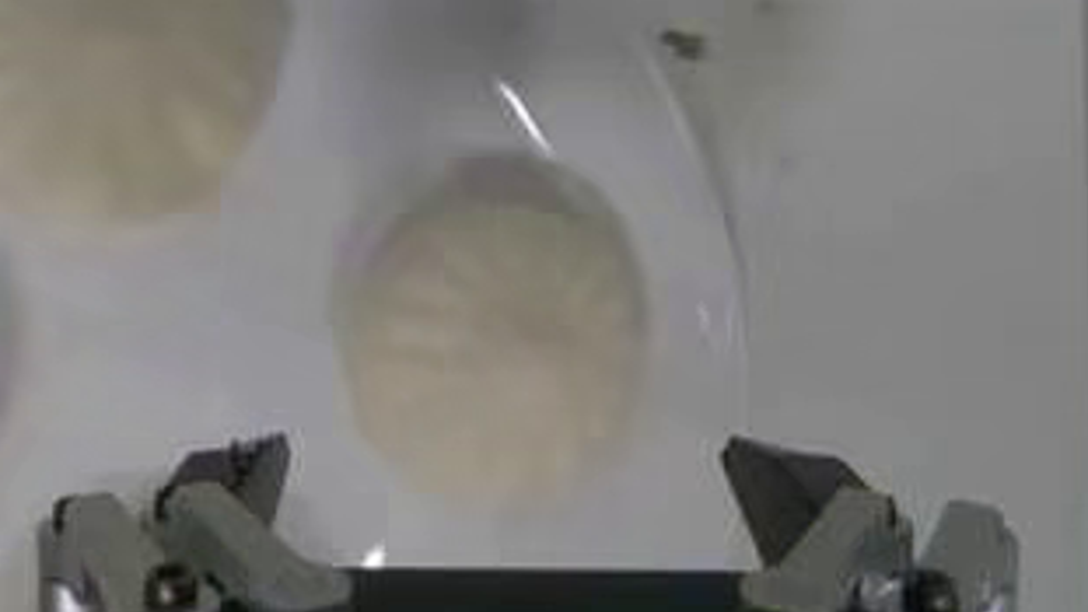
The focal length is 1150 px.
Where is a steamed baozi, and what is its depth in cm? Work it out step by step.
Pixel: (491, 326)
Opposite edges: (382, 455), (617, 220)
Apparent size = √((617 - 382)² + (455 - 220)²) = 332 px
Real size ≈ 9.3 cm
Distance = focal length × real size / apparent size = 1150 × 9.3 / 332 = 32.2 cm
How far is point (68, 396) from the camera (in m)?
0.292
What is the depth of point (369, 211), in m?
0.315
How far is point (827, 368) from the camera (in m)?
0.350
